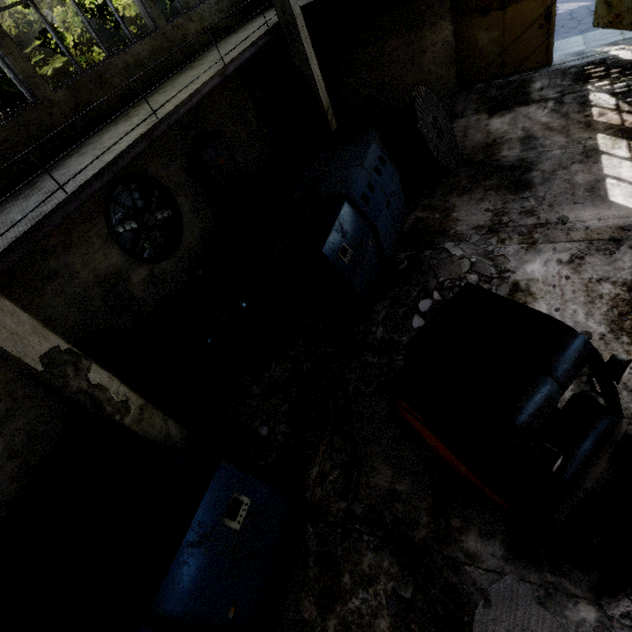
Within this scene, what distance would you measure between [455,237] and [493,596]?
20.5 feet

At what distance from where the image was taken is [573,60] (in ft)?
36.4

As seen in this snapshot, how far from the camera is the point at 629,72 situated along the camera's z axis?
31.7 feet

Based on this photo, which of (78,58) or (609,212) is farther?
(78,58)

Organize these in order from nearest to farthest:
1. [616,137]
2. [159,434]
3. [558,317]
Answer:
[558,317] < [159,434] < [616,137]

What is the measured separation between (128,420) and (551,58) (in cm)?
1493

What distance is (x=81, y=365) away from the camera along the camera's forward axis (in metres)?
5.16

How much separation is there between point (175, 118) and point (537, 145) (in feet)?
27.2

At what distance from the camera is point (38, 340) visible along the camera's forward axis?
464 centimetres

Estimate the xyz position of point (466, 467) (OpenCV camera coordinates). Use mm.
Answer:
(1760, 1768, 4302)

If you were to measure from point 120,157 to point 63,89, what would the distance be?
320 centimetres

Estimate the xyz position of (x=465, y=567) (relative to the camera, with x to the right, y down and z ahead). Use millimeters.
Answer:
(1718, 2883, 4231)

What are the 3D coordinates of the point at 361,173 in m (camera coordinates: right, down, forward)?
(0.92, -2.89, 7.49)

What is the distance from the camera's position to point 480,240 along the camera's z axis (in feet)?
24.8

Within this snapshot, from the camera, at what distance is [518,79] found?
38.1 ft

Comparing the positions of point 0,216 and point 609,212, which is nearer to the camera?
point 0,216

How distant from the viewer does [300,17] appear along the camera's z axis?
32.0ft

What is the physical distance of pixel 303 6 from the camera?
10.0m

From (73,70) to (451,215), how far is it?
14096mm

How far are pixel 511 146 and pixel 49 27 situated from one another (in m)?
10.5

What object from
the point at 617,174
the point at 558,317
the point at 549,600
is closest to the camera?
the point at 549,600

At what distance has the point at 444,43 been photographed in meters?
11.6
